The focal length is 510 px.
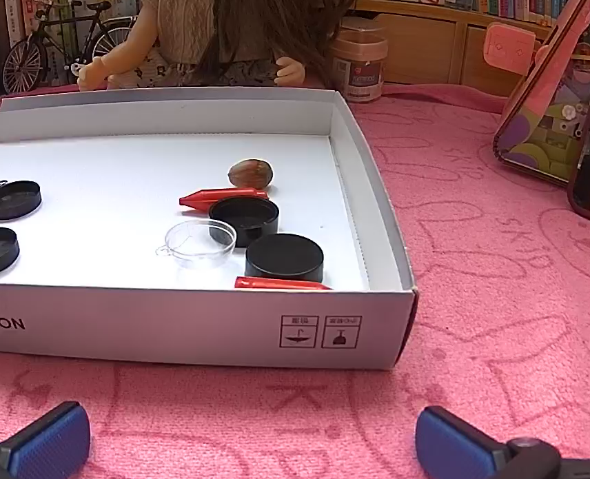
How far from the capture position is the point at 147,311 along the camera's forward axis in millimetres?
157

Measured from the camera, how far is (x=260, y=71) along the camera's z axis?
1.247 feet

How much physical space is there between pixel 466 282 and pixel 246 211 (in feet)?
0.360

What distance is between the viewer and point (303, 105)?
35.0 centimetres

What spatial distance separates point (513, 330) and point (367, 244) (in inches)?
2.95

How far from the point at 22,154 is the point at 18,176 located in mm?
37

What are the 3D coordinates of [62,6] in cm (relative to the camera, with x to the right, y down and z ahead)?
(-23.4, -24.8, 45.5)

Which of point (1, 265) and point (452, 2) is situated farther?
point (452, 2)

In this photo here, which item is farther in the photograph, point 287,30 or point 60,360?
point 287,30

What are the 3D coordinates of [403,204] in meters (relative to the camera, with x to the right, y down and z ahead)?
(0.061, -0.020, 0.286)

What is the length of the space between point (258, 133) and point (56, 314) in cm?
22.8

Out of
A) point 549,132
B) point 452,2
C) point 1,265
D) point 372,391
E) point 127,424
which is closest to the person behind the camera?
point 127,424

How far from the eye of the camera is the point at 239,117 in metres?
0.350

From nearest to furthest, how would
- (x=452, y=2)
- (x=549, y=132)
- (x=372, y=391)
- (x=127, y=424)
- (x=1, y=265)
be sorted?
(x=127, y=424), (x=372, y=391), (x=1, y=265), (x=549, y=132), (x=452, y=2)

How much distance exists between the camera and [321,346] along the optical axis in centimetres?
16.8

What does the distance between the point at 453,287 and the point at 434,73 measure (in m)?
0.324

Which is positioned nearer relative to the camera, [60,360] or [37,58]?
[60,360]

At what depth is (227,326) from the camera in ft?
0.531

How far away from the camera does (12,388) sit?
0.508ft

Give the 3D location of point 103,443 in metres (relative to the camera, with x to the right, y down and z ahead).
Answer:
(-0.059, 0.063, 0.143)

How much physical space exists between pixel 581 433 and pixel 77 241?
234mm

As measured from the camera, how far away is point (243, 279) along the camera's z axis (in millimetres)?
201

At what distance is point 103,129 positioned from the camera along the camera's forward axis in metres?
0.347
